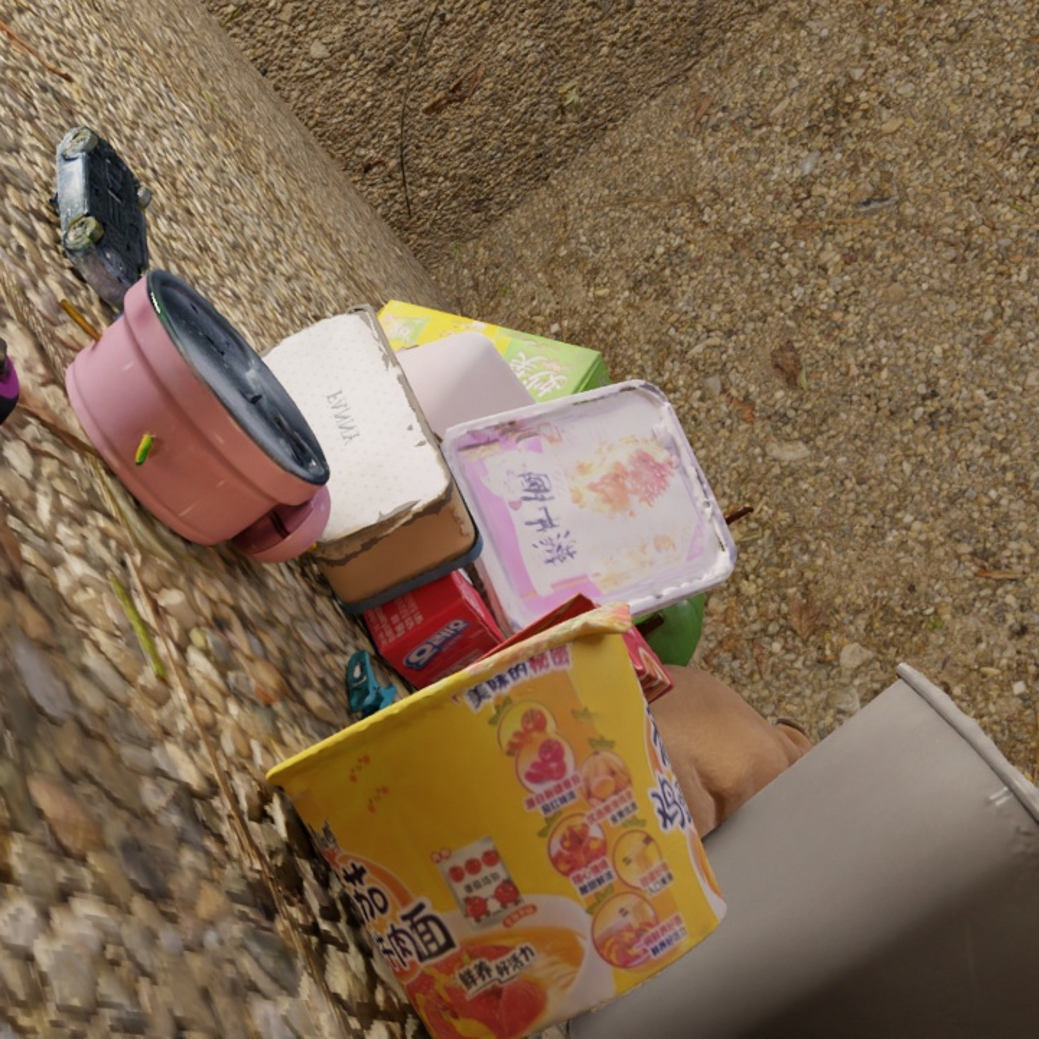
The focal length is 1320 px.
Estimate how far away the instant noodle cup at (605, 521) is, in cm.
79.0
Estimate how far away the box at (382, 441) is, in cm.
71.3
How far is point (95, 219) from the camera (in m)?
0.685
